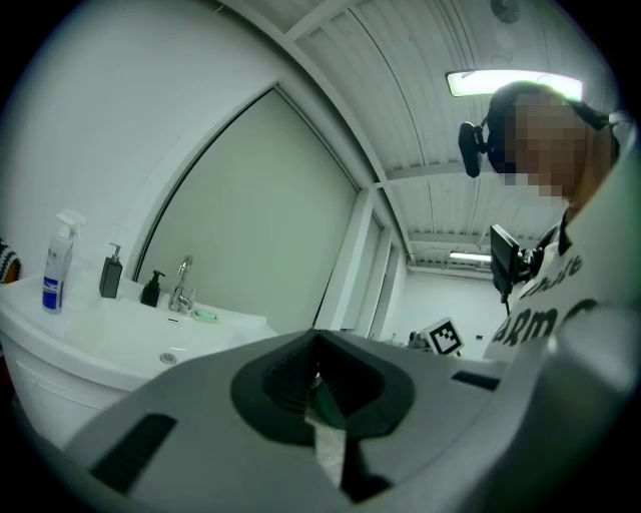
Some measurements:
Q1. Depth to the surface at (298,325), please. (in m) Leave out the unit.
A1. 1.38

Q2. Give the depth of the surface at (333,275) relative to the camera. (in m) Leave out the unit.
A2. 1.64

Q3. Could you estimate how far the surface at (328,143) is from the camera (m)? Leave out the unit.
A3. 1.36

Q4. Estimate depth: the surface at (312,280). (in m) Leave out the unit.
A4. 1.45

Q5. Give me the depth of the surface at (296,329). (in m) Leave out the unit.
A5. 1.37

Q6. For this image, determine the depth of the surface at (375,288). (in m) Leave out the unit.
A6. 2.24

